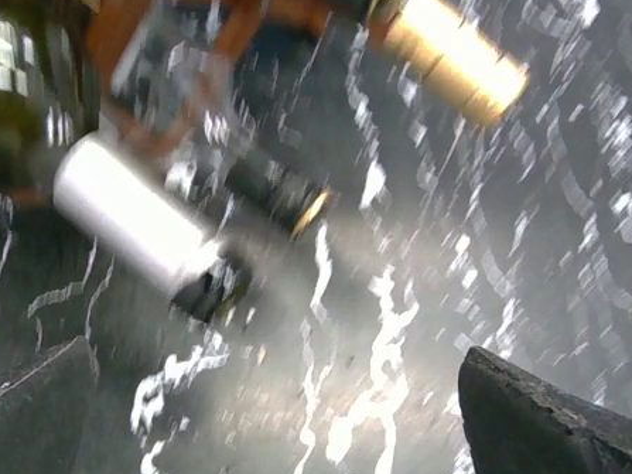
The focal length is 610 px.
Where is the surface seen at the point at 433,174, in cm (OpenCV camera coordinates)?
(7.7, -4.0, 41.2)

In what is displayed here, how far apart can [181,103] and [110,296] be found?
0.397 feet

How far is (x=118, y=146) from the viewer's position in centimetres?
20.4

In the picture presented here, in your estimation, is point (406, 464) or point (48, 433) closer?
point (48, 433)

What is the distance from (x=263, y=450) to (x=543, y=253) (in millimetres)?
218

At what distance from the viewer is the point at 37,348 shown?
0.321 metres

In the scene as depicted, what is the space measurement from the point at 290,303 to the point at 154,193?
173 millimetres

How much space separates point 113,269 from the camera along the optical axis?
0.347 m

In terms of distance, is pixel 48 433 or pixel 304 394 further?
pixel 304 394

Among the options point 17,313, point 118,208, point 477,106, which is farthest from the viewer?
point 17,313

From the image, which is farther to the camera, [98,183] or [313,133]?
[313,133]

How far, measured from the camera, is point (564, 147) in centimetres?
44.1

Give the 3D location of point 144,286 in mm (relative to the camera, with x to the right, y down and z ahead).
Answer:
(-99, 29, 346)

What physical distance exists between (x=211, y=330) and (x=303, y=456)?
0.086 metres

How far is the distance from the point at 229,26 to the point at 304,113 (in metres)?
0.094

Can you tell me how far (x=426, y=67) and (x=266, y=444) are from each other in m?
0.206

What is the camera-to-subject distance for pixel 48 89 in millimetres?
201

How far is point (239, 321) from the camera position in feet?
1.141

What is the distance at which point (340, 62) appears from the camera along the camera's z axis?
1.432ft

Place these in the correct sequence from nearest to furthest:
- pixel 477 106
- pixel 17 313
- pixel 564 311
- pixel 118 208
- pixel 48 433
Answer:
pixel 48 433, pixel 118 208, pixel 477 106, pixel 17 313, pixel 564 311

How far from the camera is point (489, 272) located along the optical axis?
39.0 cm

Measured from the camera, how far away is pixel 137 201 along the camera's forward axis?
0.194 meters

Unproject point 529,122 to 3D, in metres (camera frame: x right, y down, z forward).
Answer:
(0.149, -0.079, 0.444)
